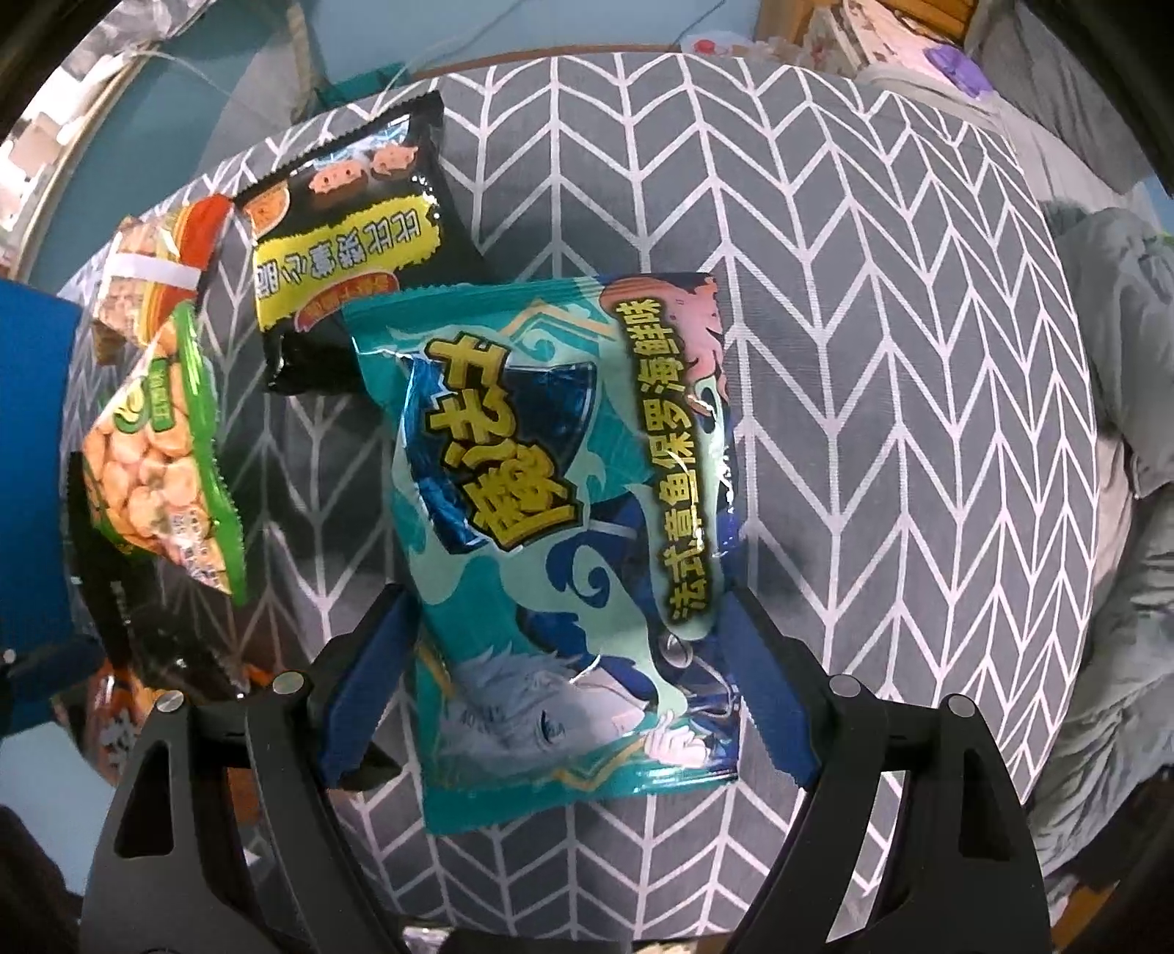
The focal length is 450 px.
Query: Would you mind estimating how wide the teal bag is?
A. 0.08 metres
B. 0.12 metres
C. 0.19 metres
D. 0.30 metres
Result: A. 0.08 metres
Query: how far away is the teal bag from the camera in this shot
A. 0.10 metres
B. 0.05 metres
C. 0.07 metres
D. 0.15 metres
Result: A. 0.10 metres
